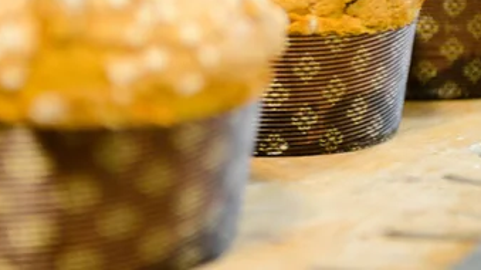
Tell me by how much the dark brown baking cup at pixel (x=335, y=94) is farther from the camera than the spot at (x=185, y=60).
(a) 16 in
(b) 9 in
b

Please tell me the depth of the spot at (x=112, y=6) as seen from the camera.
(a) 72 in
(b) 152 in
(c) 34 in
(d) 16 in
c

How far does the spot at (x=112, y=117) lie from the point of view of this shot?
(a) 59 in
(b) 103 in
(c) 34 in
c

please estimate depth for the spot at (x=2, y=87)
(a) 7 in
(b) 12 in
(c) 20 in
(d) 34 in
d

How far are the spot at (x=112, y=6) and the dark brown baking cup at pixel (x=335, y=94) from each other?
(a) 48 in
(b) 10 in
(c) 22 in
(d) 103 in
b

